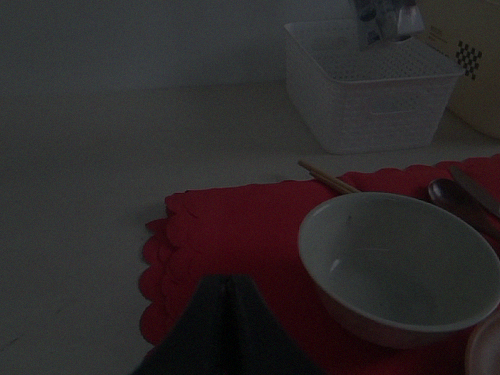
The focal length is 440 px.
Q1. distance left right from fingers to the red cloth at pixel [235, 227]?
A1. About 8 millimeters right.

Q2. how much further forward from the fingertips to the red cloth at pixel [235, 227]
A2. Still 254 millimeters.

